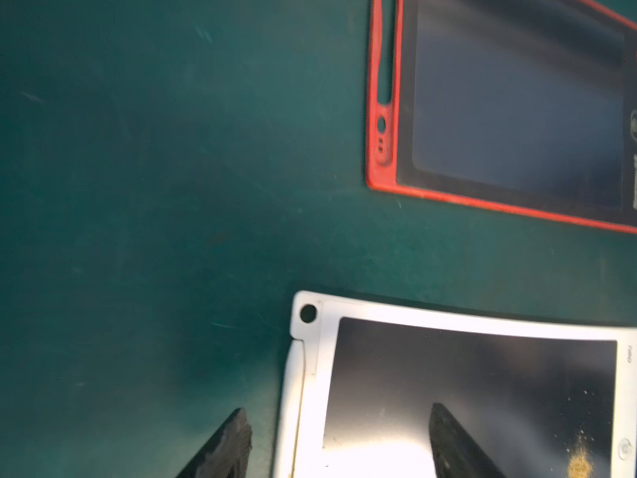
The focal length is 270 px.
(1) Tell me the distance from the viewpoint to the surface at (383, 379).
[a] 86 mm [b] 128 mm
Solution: b
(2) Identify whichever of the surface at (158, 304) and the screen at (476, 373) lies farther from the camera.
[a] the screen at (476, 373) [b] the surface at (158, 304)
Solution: a
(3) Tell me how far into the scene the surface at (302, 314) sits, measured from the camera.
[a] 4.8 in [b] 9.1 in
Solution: a
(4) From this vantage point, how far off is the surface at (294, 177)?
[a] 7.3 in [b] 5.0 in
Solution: b
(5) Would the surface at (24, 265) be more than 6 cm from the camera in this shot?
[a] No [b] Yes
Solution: b
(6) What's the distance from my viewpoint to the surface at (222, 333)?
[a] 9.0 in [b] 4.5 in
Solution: b
